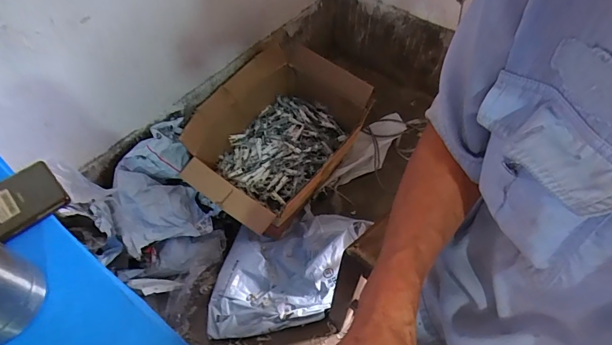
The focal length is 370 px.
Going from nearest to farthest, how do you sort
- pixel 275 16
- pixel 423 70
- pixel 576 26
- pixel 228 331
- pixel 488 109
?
pixel 576 26
pixel 488 109
pixel 228 331
pixel 275 16
pixel 423 70

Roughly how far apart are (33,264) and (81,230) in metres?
0.47

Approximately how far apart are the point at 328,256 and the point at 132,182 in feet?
1.71

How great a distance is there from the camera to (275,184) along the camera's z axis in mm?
1011

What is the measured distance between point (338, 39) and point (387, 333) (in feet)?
3.99

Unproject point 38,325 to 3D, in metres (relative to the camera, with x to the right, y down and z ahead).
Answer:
(-0.244, 0.139, 0.333)

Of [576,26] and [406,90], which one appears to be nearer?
[576,26]

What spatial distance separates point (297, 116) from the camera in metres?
1.12

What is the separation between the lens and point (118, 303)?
0.34 metres

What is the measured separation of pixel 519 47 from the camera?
0.25 metres

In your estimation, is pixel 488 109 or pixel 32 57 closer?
pixel 488 109

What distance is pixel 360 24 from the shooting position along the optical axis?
128.9 centimetres

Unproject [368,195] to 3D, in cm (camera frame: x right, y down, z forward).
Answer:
(19.6, 7.3, 114.1)

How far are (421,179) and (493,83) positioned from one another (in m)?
0.11

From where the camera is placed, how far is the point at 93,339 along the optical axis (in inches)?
12.90

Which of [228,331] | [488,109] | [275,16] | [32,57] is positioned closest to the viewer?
[488,109]

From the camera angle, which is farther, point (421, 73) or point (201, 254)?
point (421, 73)

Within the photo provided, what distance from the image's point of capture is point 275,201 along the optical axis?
3.294ft

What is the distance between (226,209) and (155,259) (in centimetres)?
20.9

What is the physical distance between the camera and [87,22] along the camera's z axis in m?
0.70

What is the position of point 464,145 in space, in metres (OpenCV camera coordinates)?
(0.143, -0.024, 0.330)

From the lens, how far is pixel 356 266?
24.59 inches

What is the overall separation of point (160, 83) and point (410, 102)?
826 millimetres
